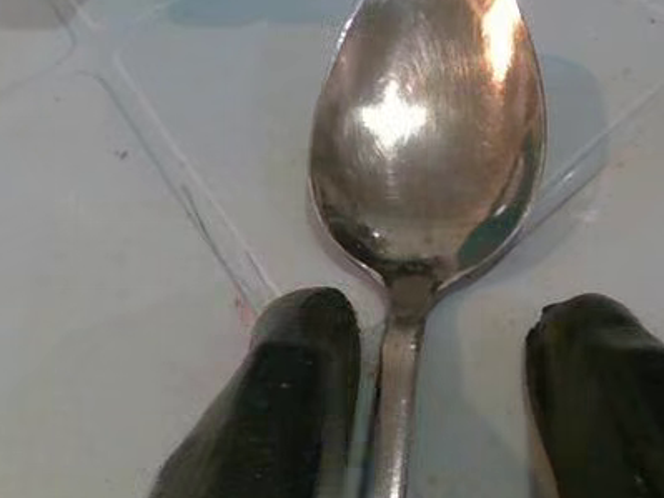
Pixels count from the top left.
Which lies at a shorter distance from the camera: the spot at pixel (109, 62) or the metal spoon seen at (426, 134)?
the metal spoon seen at (426, 134)
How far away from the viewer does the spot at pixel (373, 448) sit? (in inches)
about 3.8in
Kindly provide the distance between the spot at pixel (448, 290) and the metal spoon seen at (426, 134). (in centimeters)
about 2.8cm
